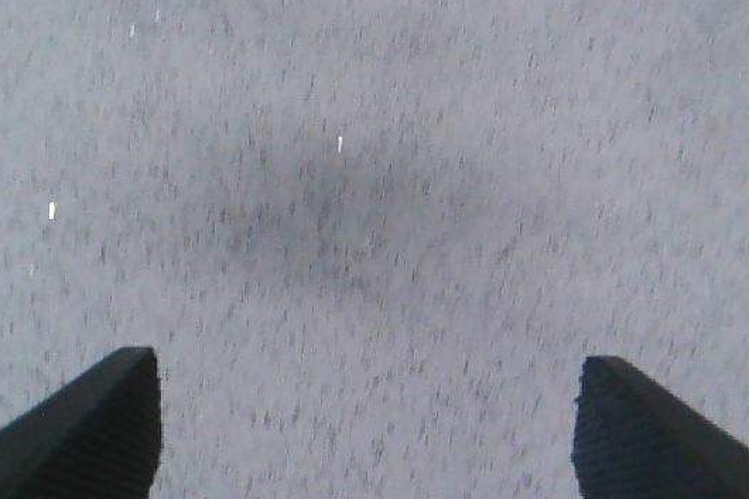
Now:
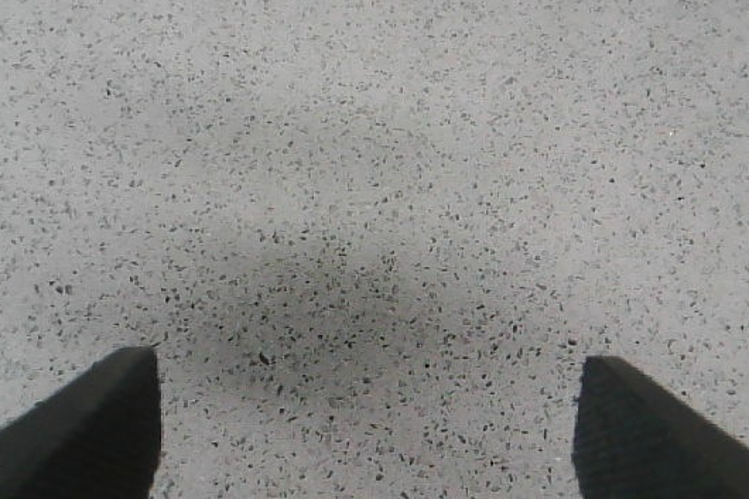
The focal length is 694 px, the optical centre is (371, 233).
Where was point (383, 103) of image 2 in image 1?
[377, 275]
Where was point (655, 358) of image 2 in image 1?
out of view
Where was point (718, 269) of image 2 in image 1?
hidden
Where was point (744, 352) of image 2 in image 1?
out of view
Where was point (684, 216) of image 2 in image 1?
hidden
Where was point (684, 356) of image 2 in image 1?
out of view
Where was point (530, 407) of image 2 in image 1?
out of view
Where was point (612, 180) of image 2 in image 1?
hidden
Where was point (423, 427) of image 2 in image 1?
out of view
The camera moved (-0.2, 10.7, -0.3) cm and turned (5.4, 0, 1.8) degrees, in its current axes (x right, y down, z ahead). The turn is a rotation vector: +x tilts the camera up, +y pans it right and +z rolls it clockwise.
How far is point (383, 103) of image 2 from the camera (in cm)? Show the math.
Same point in image 1: (377, 275)
Lens distortion: small
With the camera's turn undone = (377, 275) rotated by (-5.4, 0, -1.8) degrees = (379, 341)
Shift in y = 341 - 103 = 238 px
Pixels from centre = 341 - 233 = 108 px
Depth = (focal length · move down - pixels from centre · move ahead) / shift = (694 · 10.7 - 108 · (-0.3)) / 238 = (7425.8 - (-32.4)) / 238 = 7458.2 / 238 = 31.3 cm
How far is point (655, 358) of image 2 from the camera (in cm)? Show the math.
Same point in image 1: out of view, so can't triangulate
Depth ≈ 26.8 cm
